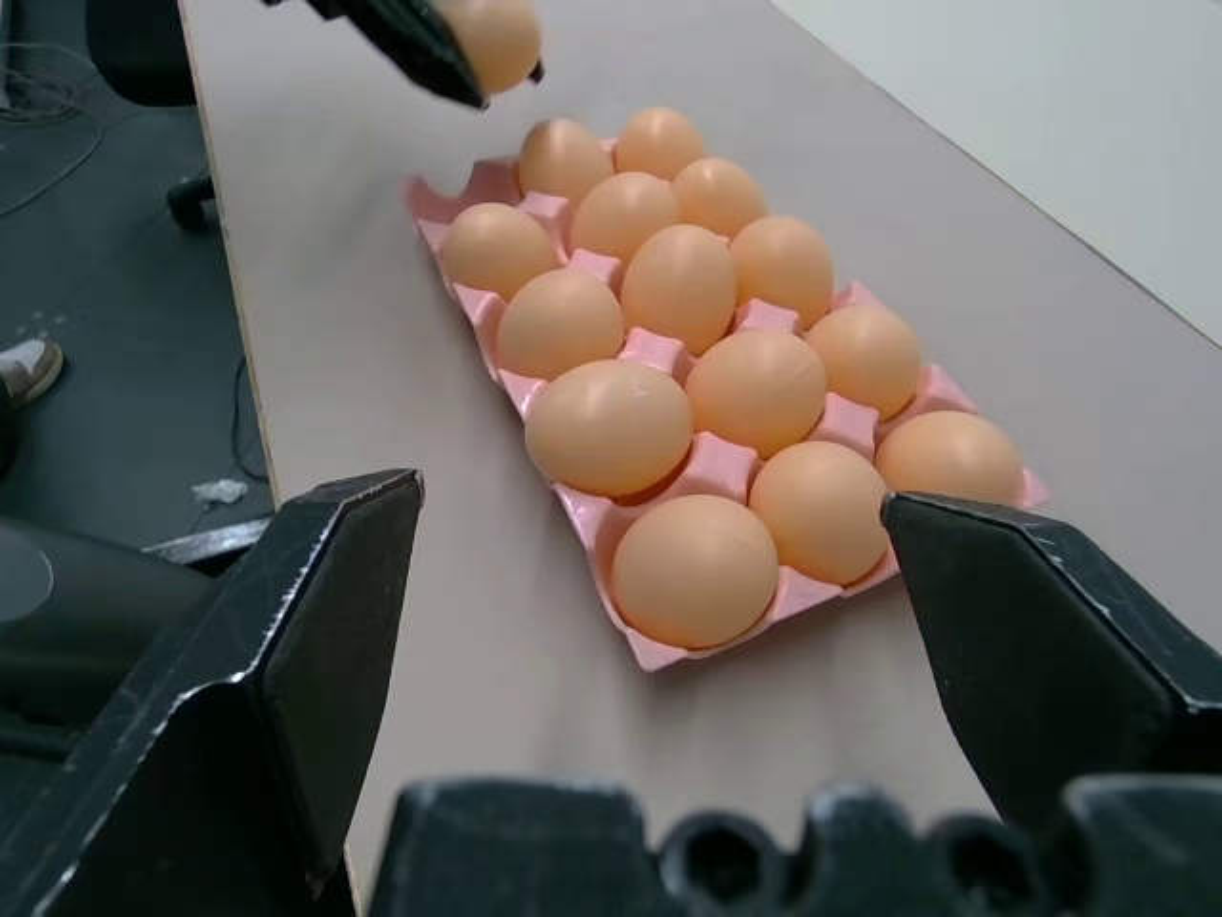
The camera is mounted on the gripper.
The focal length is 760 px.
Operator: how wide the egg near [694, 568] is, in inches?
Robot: Roughly 1.7 inches.
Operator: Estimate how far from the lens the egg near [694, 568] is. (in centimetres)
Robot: Depth: 18.9 centimetres.
